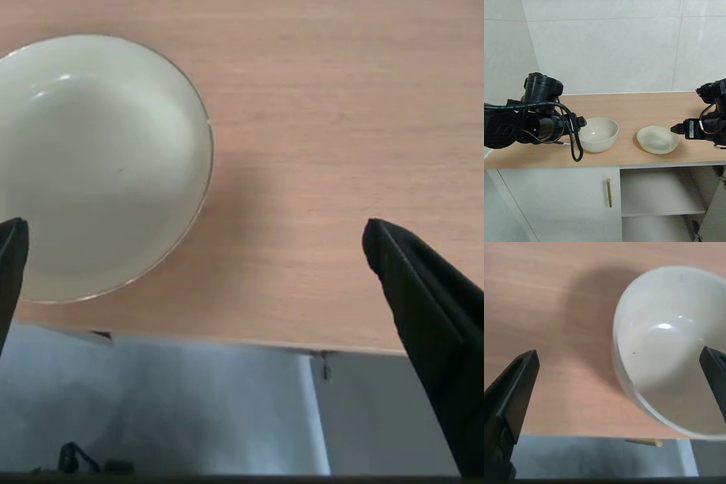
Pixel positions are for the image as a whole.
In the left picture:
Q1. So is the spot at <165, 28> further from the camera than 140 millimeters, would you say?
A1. yes

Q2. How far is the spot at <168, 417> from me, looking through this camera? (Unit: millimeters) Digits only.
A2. 915

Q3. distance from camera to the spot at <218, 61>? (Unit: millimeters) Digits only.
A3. 298

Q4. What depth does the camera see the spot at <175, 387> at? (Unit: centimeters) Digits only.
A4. 92.9

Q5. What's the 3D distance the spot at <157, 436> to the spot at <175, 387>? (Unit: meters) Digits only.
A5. 0.105

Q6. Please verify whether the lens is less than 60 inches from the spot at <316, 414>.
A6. yes

